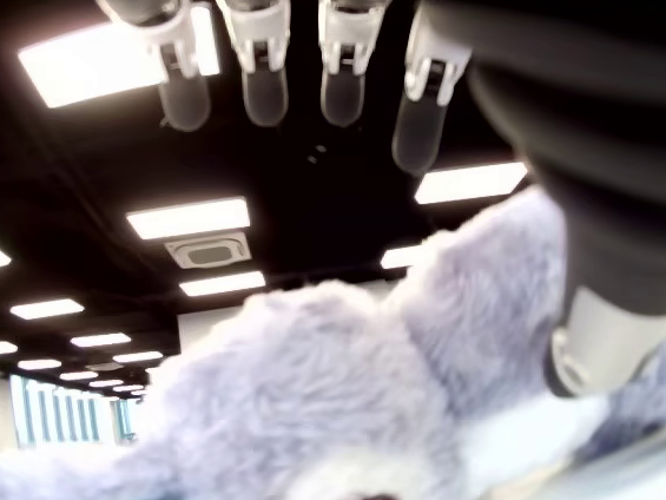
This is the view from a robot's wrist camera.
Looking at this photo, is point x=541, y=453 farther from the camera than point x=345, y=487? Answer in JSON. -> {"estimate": true}
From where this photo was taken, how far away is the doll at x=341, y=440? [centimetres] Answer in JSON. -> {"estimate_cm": 11.6}
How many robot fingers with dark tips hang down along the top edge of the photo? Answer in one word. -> Four
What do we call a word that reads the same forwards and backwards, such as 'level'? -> A word that reads the same in both directions is called a palindrome.
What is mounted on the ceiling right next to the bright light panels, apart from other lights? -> A vent-like ceiling unit
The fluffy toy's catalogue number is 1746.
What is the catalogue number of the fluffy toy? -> The fluffy toy's catalogue number is 1746.
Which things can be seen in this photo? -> There is a fluffy plush toy, robot fingers, ceiling light panels, a ceiling vent unit and some windows.
